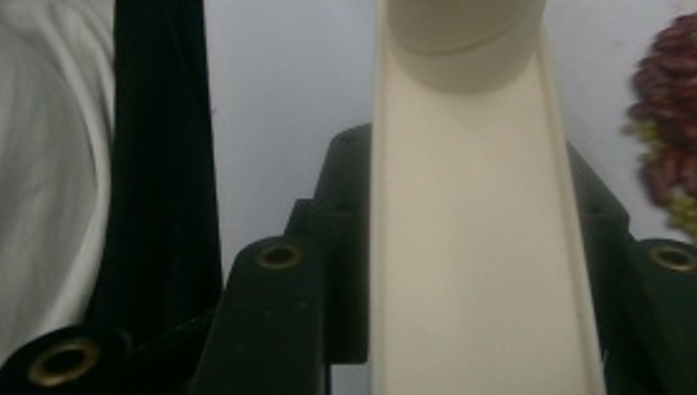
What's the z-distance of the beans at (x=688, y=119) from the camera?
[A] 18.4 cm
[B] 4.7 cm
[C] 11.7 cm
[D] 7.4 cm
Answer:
A
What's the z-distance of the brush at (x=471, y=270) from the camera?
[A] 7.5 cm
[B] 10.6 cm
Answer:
A
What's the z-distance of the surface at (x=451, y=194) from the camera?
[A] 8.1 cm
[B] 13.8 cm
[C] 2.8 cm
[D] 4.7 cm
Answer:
A
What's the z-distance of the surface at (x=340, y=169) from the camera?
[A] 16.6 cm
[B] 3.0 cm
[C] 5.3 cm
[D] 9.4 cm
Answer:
D
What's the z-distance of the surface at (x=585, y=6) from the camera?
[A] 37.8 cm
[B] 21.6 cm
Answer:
B
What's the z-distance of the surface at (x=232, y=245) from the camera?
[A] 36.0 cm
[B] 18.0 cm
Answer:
B
